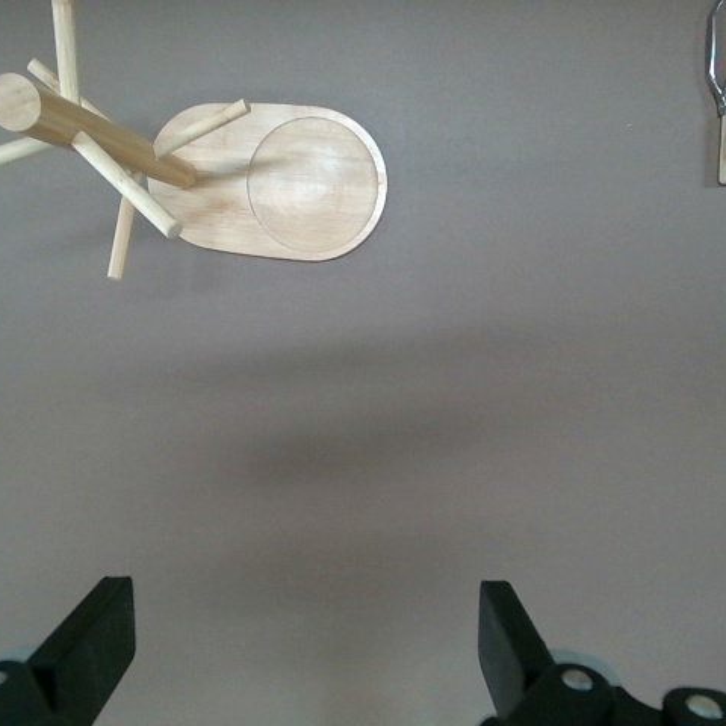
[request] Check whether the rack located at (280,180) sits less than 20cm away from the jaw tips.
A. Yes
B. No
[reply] B
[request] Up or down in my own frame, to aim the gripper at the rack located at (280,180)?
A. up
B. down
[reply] A
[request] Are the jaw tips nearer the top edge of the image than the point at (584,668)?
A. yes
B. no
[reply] A
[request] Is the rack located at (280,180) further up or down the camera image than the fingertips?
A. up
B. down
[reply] A
